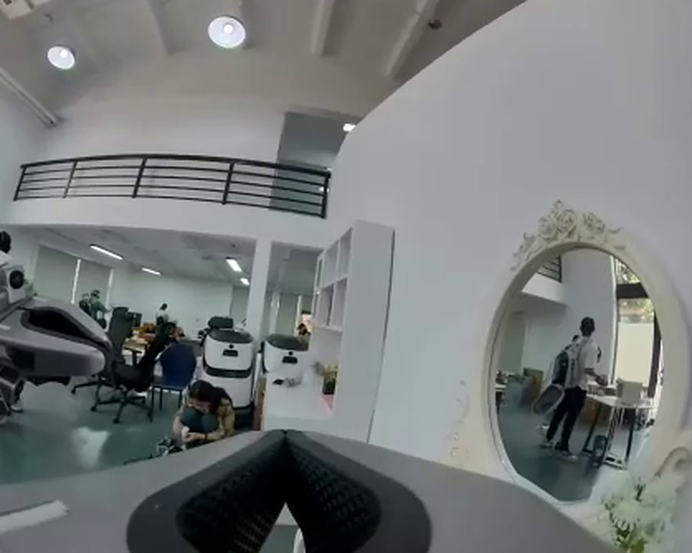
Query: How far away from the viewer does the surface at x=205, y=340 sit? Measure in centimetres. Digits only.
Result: 243.9
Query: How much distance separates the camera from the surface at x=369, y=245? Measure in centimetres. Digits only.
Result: 151.7
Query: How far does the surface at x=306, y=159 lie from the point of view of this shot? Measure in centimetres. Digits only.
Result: 470.6
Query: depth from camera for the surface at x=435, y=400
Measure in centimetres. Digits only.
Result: 88.6
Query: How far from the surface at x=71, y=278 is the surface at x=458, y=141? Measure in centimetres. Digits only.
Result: 896.4
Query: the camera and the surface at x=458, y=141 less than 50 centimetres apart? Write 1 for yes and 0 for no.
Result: 0
